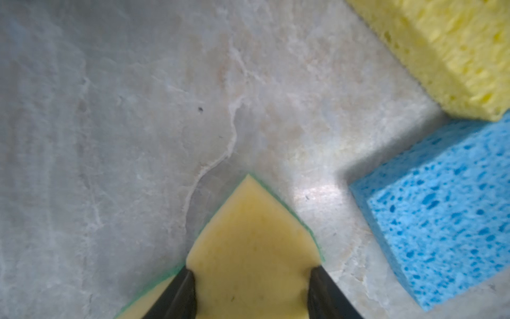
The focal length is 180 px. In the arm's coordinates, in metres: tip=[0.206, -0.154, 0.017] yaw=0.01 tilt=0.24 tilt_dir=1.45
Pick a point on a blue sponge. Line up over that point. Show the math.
Blue sponge: at (433, 201)
Going straight down, the gripper lands at: (251, 263)
Offset right in the picture ≈ 0.084 m
Offset up in the picture ≈ 0.035 m
Picture right, in the arm's axes = (cos(yaw), sin(yaw)) = (cos(0.01), sin(0.01)) = (1.000, 0.010)
Picture up, in the arm's axes = (-sin(yaw), cos(yaw)) = (-0.010, 1.000)
Move = offset right × picture right + offset up × picture up = 0.084 × (1.000, 0.010) + 0.035 × (-0.010, 1.000) = (0.084, 0.036) m
New position = tip + move = (0.206, -0.154) + (0.084, 0.036) = (0.290, -0.118) m
Length of the move = √(0.084² + 0.036²) = 0.091 m
Lined up already (within 0.02 m)? 0.091 ≥ 0.02, so no
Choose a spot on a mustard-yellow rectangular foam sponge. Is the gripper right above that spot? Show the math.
Mustard-yellow rectangular foam sponge: at (447, 38)
Going straight down, the gripper lands at: (251, 263)
Offset right in the picture ≈ 0.071 m
Offset up in the picture ≈ 0.097 m
Picture right, in the arm's axes = (cos(yaw), sin(yaw)) = (cos(0.01), sin(0.01)) = (1.000, 0.010)
Picture up, in the arm's axes = (-sin(yaw), cos(yaw)) = (-0.010, 1.000)
Move = offset right × picture right + offset up × picture up = 0.071 × (1.000, 0.010) + 0.097 × (-0.010, 1.000) = (0.070, 0.098) m
New position = tip + move = (0.206, -0.154) + (0.070, 0.098) = (0.276, -0.056) m
Length of the move = √(0.070² + 0.098²) = 0.120 m
Lined up (within 0.02 m)? 0.120 ≥ 0.02, so no
